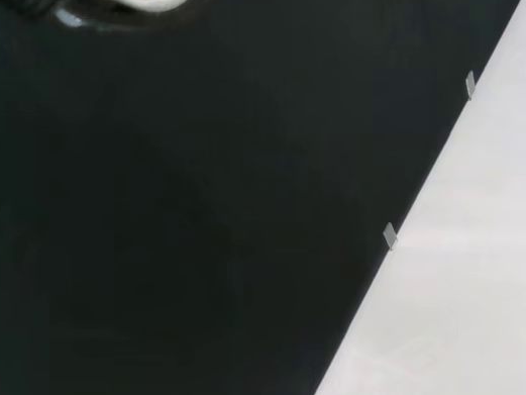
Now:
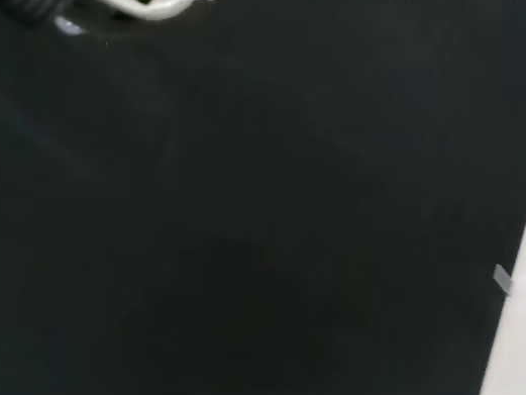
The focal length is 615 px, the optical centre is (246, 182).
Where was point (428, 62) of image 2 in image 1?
[381, 27]
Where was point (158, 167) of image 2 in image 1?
[121, 92]
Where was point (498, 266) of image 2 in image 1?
[389, 224]
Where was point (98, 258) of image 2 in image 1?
[50, 175]
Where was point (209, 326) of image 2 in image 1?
[139, 251]
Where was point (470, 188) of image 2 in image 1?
[385, 151]
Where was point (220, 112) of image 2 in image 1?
[190, 47]
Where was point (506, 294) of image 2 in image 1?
[389, 248]
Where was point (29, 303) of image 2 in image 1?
out of view
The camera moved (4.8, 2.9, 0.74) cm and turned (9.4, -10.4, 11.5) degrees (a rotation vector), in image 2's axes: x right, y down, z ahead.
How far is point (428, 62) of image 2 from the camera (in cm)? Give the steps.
Same point in image 1: (381, 27)
Lens distortion: small
With the camera's turn undone = (381, 27) rotated by (-9.4, 10.4, -11.5) degrees = (472, 90)
Parallax in x = 472 - 428 = 44 px
Pixels from centre = 472 - 246 = 226 px
Depth = (focal length * move right - pixels from centre * move ahead) / parallax = (615 * 4.8 - 226 * 0.74) / 44 = (2952 - 167.24) / 44 = 2784.76 / 44 = 63.3 cm
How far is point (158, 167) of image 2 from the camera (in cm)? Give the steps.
Same point in image 1: (121, 92)
Lens distortion: small
With the camera's turn undone = (121, 92) rotated by (-9.4, 10.4, -11.5) degrees = (229, 209)
Parallax in x = 229 - 158 = 71 px
Pixels from centre = 229 - 246 = -17 px
Depth = (focal length * move right - pixels from centre * move ahead) / parallax = (615 * 4.8 - (-17) * 0.74) / 71 = (2952 - (-12.58)) / 71 = 2964.58 / 71 = 41.8 cm
